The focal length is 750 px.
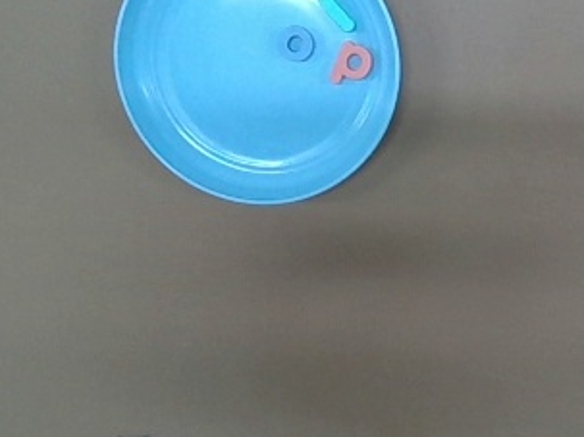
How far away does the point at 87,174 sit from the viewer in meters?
0.596

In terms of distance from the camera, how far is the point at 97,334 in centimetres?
63.9

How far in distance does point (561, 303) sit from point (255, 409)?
0.265 metres

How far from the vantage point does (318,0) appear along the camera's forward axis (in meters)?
0.517

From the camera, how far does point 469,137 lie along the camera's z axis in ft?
1.758

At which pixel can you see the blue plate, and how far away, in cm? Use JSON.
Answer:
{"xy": [216, 95], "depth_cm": 55.2}

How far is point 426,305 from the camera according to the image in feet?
1.915

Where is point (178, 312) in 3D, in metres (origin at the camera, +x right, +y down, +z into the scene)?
(-0.087, 0.074, 0.621)

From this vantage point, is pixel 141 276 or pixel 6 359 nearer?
pixel 141 276

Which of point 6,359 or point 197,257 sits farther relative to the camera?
point 6,359

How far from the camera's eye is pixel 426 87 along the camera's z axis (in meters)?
0.530

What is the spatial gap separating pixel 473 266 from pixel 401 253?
0.056 m

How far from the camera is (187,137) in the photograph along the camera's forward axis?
560 millimetres

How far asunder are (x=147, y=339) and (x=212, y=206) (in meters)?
0.128

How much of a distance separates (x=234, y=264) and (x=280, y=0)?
20.6 centimetres

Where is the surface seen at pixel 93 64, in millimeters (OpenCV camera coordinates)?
(-142, -113, 567)

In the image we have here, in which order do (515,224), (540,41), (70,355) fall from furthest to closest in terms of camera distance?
(70,355)
(515,224)
(540,41)

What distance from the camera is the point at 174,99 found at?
55.6 cm
